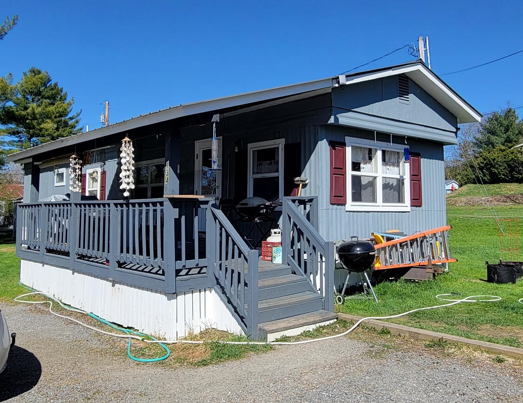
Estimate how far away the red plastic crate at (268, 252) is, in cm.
665.6
